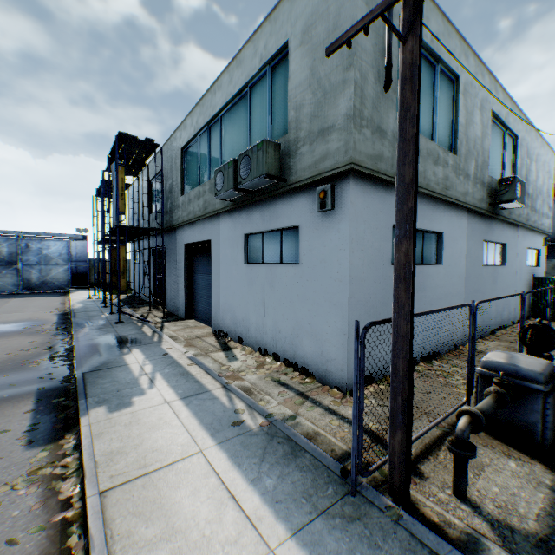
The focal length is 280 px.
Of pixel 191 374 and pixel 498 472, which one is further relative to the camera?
pixel 191 374

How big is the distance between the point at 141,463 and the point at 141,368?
159 inches

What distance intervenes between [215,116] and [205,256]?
5.87 metres

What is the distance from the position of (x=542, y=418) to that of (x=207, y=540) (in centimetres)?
509

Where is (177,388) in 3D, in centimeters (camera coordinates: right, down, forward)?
(-233, 259, 646)

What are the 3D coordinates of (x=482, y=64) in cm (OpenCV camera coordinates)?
(715, -743, 968)

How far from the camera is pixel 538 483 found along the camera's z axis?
12.2 ft

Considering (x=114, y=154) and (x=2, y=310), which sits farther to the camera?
(x=2, y=310)

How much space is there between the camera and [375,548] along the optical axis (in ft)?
9.36

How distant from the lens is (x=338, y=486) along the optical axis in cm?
366

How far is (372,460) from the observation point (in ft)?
13.6

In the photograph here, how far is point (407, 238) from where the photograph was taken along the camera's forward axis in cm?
330

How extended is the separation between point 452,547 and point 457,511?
0.54 metres

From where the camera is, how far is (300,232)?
7.26m

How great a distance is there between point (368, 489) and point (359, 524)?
548 mm

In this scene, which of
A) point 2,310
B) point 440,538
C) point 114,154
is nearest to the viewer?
point 440,538

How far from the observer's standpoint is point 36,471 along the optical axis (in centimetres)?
411

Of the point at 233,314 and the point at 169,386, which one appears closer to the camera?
the point at 169,386

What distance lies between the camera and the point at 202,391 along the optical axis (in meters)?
6.34

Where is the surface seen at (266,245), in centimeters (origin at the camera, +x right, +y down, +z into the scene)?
(-34, -100, 878)

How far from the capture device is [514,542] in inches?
115

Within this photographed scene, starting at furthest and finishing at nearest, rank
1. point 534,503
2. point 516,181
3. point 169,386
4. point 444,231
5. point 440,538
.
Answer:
point 516,181 → point 444,231 → point 169,386 → point 534,503 → point 440,538

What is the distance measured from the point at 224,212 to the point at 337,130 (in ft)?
19.2
